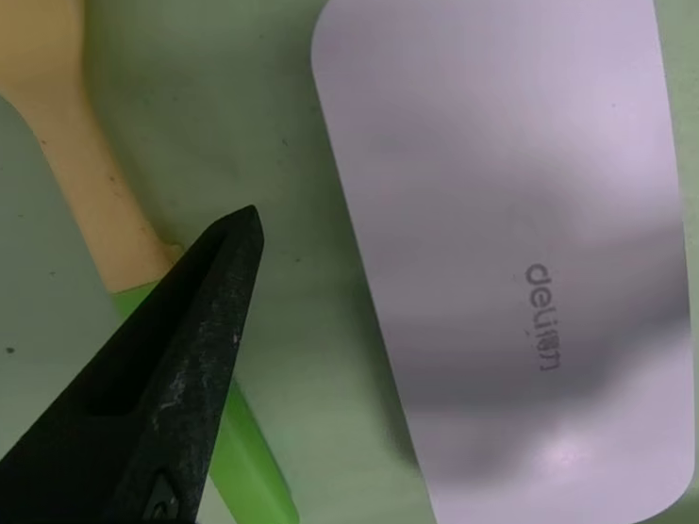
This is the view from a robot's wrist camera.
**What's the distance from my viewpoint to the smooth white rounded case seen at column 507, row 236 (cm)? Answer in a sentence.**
The distance between the lens and the smooth white rounded case seen at column 507, row 236 is 11.0 centimetres.

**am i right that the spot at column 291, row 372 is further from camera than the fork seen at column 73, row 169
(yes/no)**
yes

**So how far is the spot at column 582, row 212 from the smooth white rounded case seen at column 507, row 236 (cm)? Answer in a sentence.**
The spot at column 582, row 212 and the smooth white rounded case seen at column 507, row 236 are 1.5 centimetres apart.

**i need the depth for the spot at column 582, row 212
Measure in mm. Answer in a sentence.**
From the viewpoint of this photo, the spot at column 582, row 212 is 108 millimetres away.

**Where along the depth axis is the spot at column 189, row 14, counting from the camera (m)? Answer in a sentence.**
The spot at column 189, row 14 sits 0.125 metres from the camera.

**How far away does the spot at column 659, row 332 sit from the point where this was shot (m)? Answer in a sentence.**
The spot at column 659, row 332 is at a depth of 0.117 metres.

